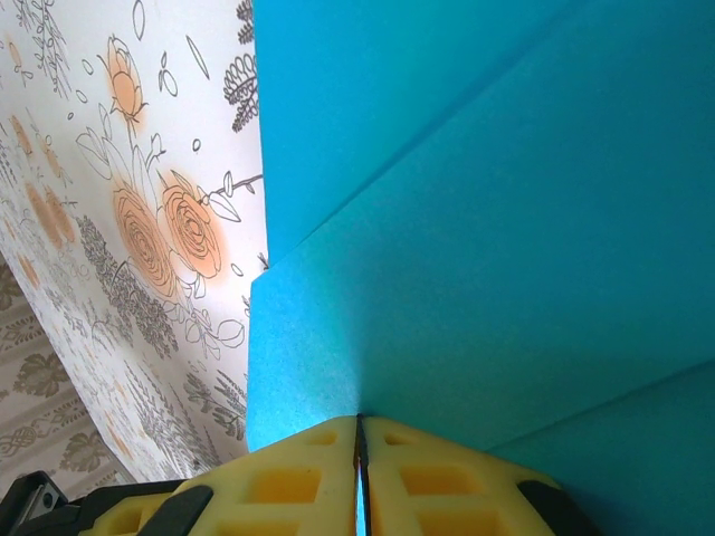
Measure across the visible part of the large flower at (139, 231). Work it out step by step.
Actual span: about 3.8 cm
Edges: (121, 190), (169, 297)
Span in the image = sqrt((169 - 121)^2 + (297 - 190)^2) = 117 px
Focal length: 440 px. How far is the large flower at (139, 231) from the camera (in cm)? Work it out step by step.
Distance = focal length * actual span / span in the image = 440 * 3.8 / 117 = 14.3 cm
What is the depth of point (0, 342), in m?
0.586
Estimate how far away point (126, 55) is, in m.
0.100
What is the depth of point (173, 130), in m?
0.099
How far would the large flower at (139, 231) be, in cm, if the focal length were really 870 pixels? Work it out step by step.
Distance = focal length * actual span / span in the image = 870 * 3.8 / 117 = 28.3 cm
